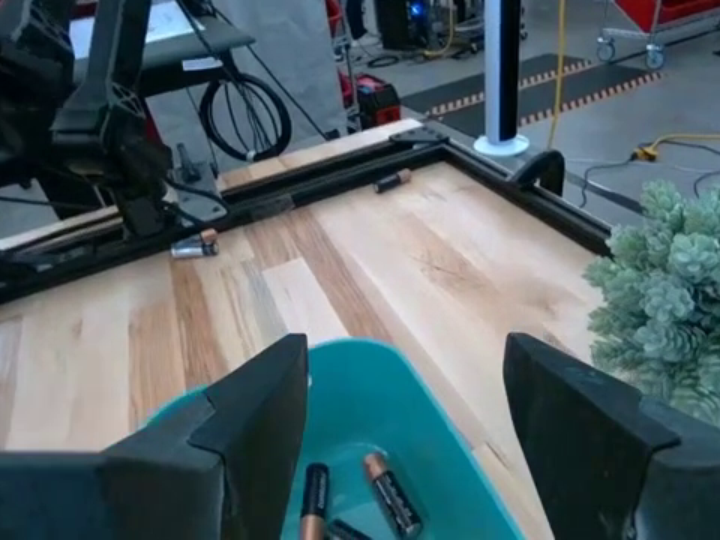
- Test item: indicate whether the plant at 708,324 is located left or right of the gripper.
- right
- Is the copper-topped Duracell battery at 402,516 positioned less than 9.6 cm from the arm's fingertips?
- no
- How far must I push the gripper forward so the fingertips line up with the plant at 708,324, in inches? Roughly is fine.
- 4 in
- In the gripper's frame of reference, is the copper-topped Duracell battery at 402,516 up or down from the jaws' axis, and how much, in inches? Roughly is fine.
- down 6 in
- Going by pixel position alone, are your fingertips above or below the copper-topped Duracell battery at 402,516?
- above
